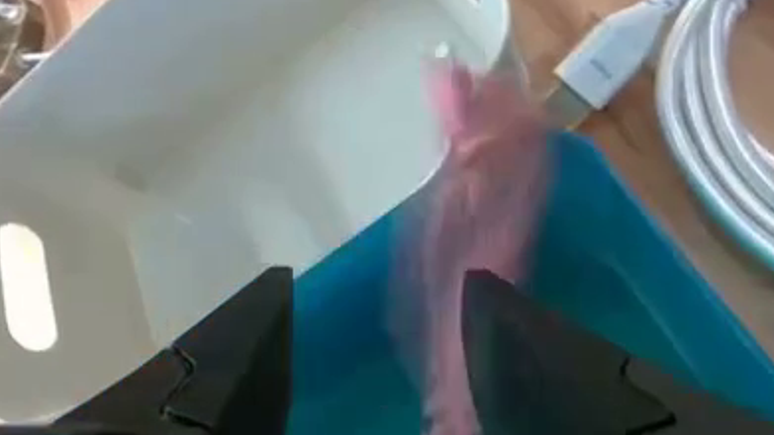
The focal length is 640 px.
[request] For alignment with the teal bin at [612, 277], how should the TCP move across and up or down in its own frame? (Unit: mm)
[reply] right by 75, down by 33
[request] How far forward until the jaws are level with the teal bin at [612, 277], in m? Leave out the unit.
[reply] 0.077
